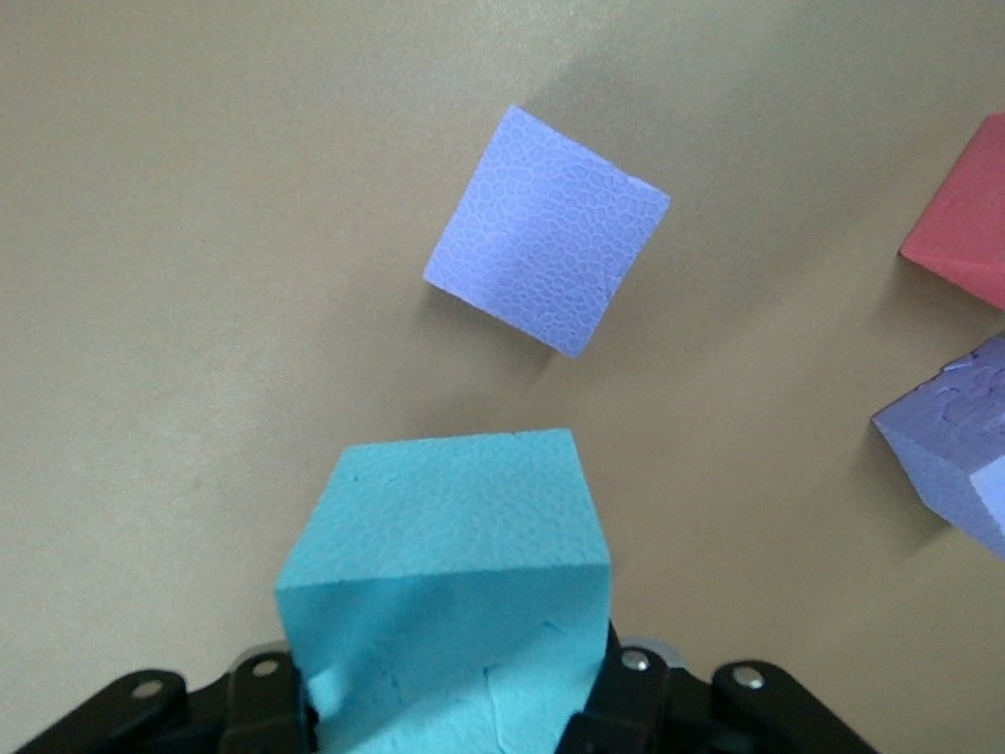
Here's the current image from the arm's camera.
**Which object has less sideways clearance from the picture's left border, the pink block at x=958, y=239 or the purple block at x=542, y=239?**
The purple block.

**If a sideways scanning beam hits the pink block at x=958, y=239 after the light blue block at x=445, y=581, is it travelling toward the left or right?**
Right.

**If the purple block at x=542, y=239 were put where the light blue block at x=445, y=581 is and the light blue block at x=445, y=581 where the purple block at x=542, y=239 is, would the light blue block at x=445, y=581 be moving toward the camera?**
No.

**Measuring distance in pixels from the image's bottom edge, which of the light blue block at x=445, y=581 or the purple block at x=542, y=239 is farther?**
The purple block.

